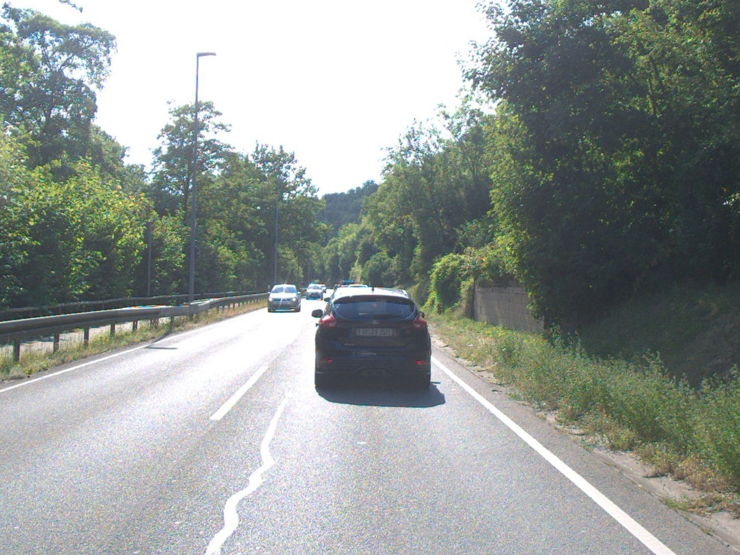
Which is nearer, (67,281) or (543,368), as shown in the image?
(543,368)

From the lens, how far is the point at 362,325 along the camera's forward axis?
38.8 ft

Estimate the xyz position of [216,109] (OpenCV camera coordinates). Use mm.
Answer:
(-11240, -11690, 60547)

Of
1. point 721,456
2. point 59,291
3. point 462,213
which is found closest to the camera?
point 721,456

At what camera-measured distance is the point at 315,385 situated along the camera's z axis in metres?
12.7

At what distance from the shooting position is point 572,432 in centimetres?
893

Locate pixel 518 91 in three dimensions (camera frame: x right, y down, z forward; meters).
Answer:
(3.27, -3.89, 18.21)

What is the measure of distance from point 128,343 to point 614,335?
11.4 m

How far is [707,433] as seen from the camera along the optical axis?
21.4ft

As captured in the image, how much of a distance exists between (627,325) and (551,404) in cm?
498

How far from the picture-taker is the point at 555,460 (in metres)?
7.31

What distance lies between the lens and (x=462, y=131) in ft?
191

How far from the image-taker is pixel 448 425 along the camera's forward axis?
9.22 metres

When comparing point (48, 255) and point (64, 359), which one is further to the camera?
point (48, 255)

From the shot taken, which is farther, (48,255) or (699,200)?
(48,255)

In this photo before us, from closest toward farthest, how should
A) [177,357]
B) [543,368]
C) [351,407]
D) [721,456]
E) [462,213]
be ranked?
[721,456] < [351,407] < [543,368] < [177,357] < [462,213]

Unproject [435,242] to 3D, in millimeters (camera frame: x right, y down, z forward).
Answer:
(4317, -2214, 54898)

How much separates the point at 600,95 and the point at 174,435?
11.7 meters

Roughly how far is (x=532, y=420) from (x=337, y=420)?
7.41ft

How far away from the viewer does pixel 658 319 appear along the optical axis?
14.5 metres

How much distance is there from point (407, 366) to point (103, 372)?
5.54 metres

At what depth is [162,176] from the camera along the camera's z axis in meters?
53.6

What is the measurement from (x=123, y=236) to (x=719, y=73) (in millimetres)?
26593
